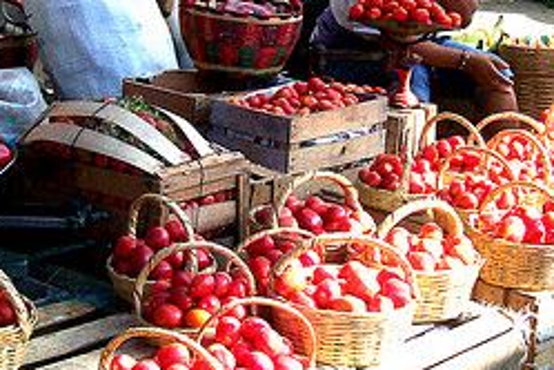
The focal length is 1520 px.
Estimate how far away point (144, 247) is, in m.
4.598
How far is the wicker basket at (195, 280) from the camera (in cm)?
427.3
